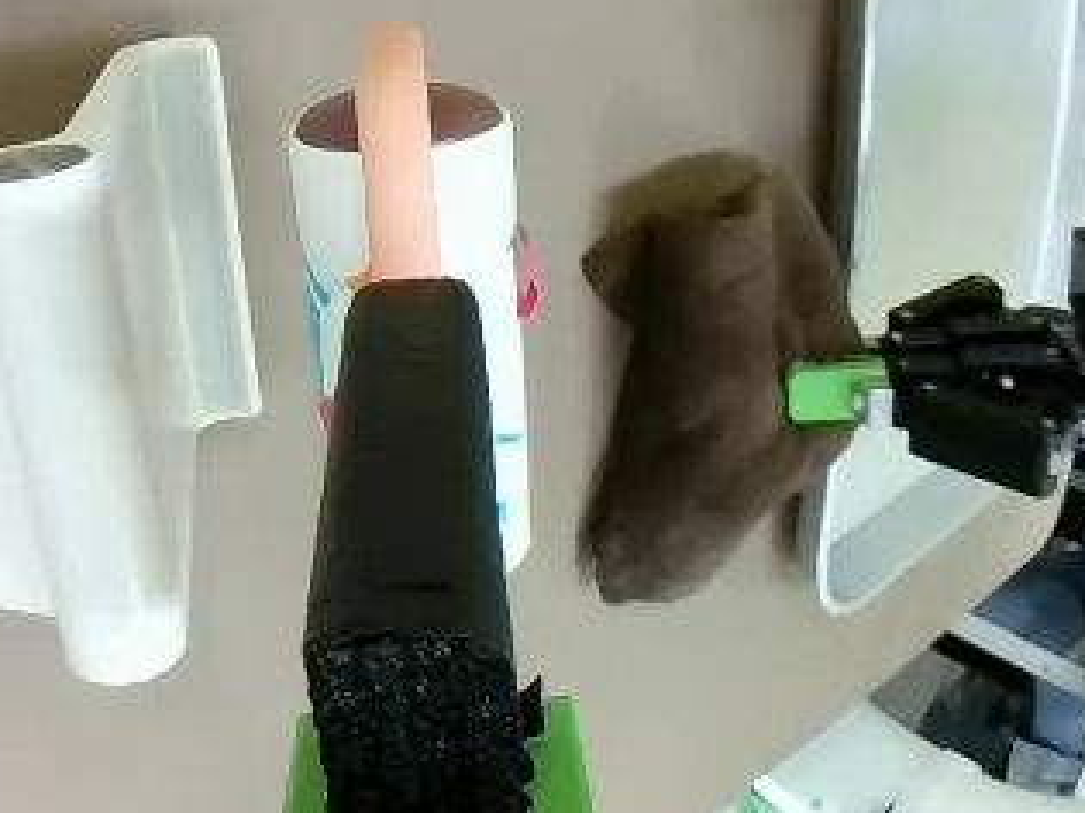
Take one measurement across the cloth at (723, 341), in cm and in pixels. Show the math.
Actual size ~ 15.9 cm
Edges: (723, 156), (723, 563)
Apparent size = 563 - 156 = 407 px
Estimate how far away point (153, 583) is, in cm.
24.4
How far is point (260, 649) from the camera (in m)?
0.402
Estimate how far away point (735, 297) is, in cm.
42.4
